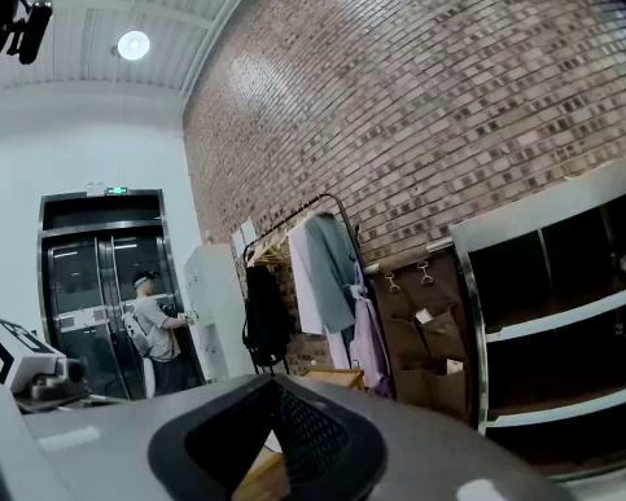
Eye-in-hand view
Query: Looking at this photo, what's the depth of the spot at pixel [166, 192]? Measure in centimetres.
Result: Approximately 258.4cm
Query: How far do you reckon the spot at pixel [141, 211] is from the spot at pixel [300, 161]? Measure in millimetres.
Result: Approximately 2554mm
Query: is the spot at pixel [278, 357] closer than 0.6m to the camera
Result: No
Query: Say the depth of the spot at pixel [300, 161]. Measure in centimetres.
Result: Approximately 146.4cm
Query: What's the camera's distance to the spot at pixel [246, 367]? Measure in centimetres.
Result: Approximately 181.1cm
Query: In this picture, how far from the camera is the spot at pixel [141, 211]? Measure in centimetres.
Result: Approximately 227.7cm
